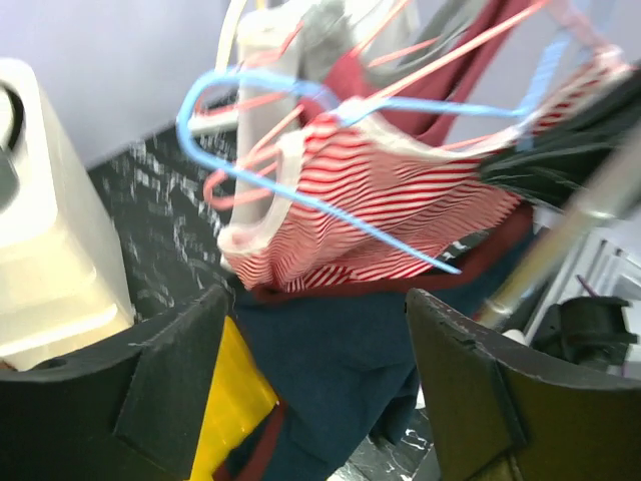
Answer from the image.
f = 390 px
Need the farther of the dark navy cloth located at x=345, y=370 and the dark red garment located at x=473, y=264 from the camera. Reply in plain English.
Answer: The dark navy cloth is farther.
